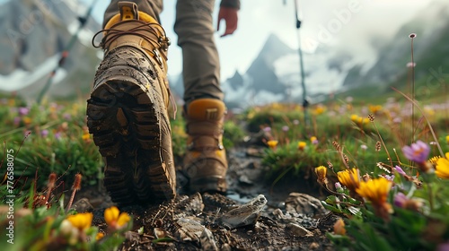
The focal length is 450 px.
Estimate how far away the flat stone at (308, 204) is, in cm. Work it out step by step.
Edges: (284, 202), (326, 210)
Actual size ≈ 8.6 cm
Apparent size = √((326 - 284)² + (210 - 202)²) = 43 px
Distance from the camera = focal length × actual size / apparent size = 450 × 8.6 / 43 = 90.0 cm
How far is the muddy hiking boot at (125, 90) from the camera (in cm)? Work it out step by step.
Edges: (124, 1), (134, 203)
Actual size ≈ 36.2 cm
Apparent size = √((134 - 124)² + (203 - 1)²) = 202 px
Distance from the camera = focal length × actual size / apparent size = 450 × 36.2 / 202 = 80.6 cm
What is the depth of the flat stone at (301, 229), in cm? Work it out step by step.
Edges: (287, 223), (313, 236)
Actual size ≈ 4.8 cm
Apparent size = √((313 - 287)² + (236 - 223)²) = 29 px
Distance from the camera = focal length × actual size / apparent size = 450 × 4.8 / 29 = 74.5 cm
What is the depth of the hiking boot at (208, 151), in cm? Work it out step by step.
Edges: (205, 98), (205, 191)
Actual size ≈ 21.1 cm
Apparent size = 191 - 98 = 93 px
Distance from the camera = focal length × actual size / apparent size = 450 × 21.1 / 93 = 102.1 cm
